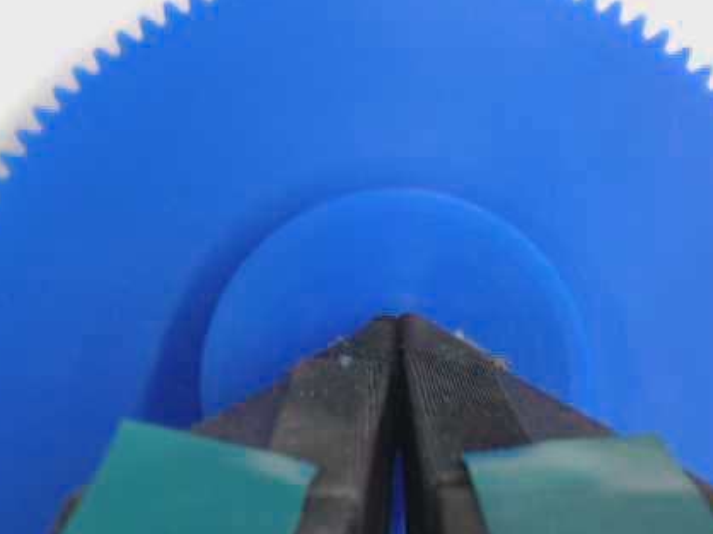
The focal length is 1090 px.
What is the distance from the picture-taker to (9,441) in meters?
0.158

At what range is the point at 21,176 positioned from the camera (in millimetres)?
159

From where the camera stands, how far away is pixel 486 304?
0.158 metres

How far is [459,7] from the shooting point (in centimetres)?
16.1

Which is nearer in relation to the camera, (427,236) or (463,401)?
(463,401)

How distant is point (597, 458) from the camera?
8.4 cm

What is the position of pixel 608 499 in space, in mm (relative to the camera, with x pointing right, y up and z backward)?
(18, -17, -79)

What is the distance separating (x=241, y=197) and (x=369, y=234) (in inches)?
0.77

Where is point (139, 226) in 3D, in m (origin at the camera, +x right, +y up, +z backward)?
(-0.032, 0.006, -0.159)

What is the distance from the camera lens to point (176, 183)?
0.160 m

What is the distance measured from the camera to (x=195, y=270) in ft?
0.523

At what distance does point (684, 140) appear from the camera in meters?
0.160

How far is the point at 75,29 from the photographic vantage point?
0.151 metres

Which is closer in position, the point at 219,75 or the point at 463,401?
the point at 463,401

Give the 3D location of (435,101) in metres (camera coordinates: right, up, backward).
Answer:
(0.012, 0.024, -0.160)

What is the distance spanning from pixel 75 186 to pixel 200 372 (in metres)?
0.033

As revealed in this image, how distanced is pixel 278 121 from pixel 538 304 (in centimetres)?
4.6

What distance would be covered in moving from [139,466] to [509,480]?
2.8 centimetres

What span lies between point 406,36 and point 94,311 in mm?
61
